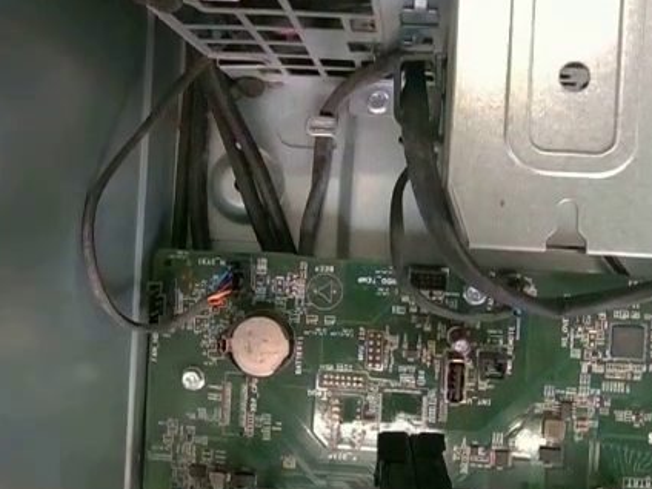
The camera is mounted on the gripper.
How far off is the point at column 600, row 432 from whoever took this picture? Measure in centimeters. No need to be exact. Approximately 20 cm.
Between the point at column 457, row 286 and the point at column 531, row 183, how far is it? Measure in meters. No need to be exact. Approximately 0.09 m.
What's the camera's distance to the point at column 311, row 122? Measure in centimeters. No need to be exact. Approximately 22 cm.
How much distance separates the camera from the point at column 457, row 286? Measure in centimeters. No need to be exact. Approximately 20 cm.
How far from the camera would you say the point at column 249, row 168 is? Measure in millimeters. Approximately 219 mm.
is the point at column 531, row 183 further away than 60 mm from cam Yes.
